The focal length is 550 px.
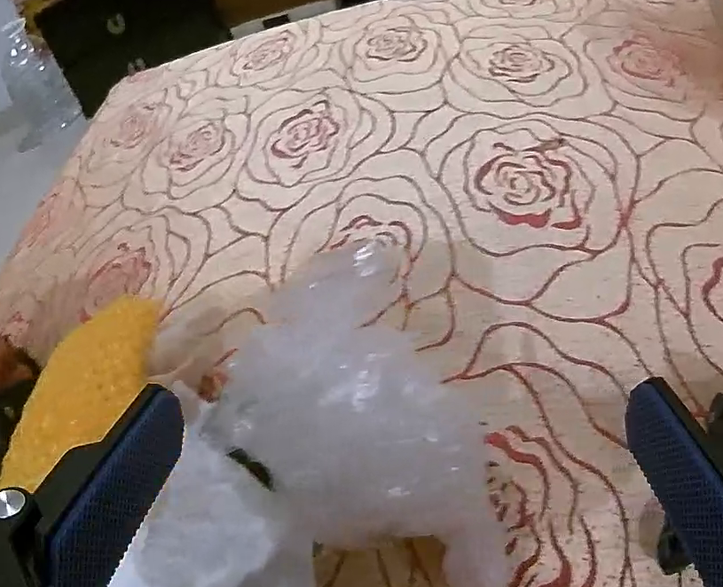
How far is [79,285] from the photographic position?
340mm

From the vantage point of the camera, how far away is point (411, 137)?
0.340 metres

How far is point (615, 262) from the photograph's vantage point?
0.771 ft

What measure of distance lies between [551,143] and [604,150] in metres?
0.033

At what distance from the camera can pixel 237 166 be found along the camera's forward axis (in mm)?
376

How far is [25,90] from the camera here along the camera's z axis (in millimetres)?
1549

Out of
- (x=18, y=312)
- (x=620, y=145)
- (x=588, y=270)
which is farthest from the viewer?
(x=18, y=312)

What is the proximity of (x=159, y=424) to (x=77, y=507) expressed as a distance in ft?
0.101

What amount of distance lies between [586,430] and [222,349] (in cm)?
17.4

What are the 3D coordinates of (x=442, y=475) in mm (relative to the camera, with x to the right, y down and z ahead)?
(21, 50, 142)

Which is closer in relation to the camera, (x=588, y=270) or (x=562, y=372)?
(x=562, y=372)

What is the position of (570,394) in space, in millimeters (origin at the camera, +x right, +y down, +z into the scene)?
(81, 41, 202)

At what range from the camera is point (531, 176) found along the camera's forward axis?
0.287 m

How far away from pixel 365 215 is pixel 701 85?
24.5 centimetres

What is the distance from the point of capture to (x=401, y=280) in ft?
0.873

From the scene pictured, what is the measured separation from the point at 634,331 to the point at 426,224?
0.123 meters

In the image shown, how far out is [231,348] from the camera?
0.877ft

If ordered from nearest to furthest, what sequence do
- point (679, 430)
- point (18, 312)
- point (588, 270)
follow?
point (679, 430) < point (588, 270) < point (18, 312)

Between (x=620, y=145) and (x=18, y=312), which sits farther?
(x=18, y=312)

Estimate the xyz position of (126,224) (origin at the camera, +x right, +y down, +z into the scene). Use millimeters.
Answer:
(-171, -46, 370)

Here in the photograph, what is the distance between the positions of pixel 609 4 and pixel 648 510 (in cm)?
43.0

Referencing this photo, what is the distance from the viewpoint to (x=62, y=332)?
314 millimetres

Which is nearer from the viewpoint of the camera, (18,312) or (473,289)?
(473,289)
